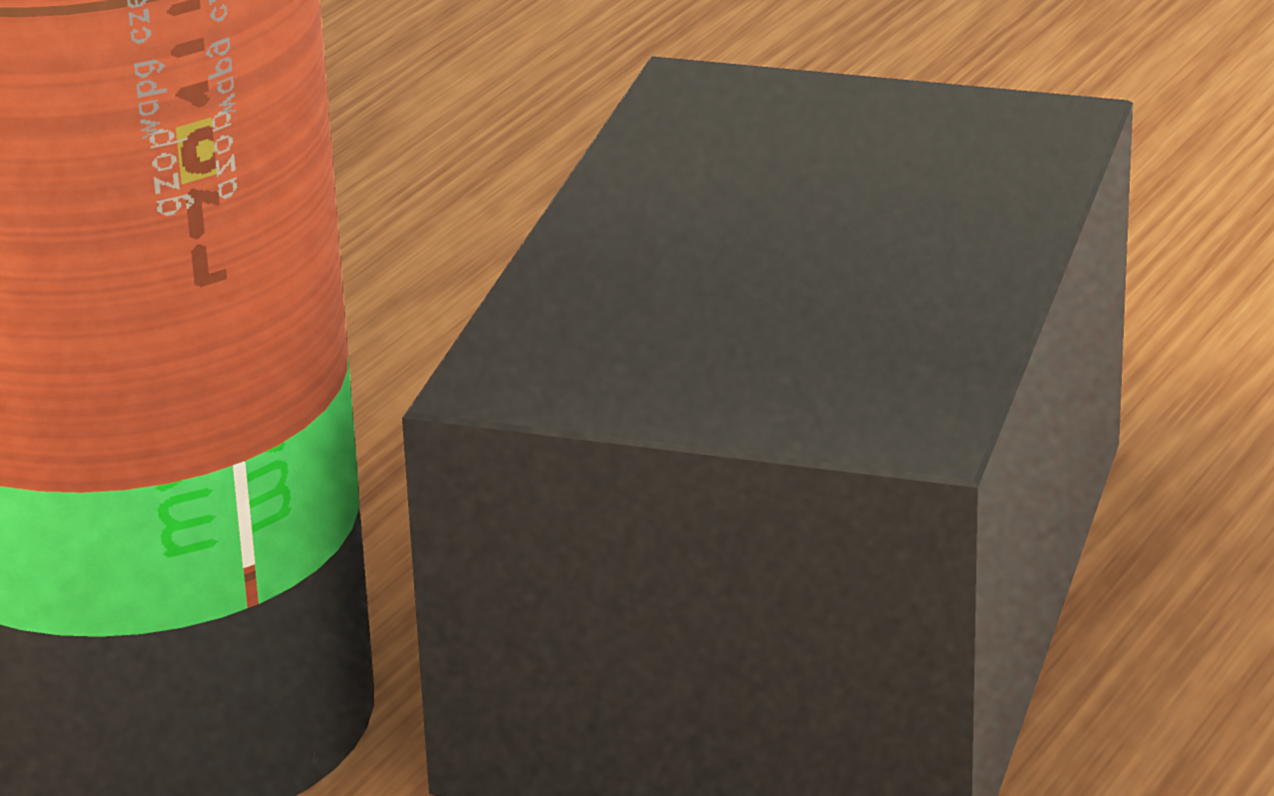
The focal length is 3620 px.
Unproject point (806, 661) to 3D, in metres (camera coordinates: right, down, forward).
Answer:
(0.027, 0.041, 0.567)

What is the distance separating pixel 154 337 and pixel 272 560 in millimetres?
49

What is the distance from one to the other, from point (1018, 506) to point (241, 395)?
0.13 m

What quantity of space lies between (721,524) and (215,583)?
8.2 cm

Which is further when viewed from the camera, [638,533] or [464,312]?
[464,312]

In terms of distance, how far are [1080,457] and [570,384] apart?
4.57 inches

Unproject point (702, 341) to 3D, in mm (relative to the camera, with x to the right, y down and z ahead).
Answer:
(11, -9, 583)

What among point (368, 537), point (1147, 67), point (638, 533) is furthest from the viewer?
point (1147, 67)

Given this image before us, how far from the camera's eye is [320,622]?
0.59 meters

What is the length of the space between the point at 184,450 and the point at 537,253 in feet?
0.26

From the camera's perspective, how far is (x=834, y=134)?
0.65m

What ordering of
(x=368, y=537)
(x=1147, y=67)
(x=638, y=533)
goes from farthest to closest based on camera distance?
(x=1147, y=67) → (x=368, y=537) → (x=638, y=533)

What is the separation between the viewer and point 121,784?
23.21 inches

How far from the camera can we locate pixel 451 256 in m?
0.77

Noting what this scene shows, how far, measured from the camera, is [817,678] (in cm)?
56.8

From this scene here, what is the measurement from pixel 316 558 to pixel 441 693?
0.03 m

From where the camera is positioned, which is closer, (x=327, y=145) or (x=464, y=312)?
(x=327, y=145)

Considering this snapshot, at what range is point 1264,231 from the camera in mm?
772

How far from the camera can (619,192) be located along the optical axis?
2.072 feet

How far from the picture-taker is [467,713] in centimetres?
59.1

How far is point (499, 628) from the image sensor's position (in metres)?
0.58

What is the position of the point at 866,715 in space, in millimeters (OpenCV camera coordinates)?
(36, 50, 569)

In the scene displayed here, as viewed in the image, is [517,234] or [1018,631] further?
[517,234]
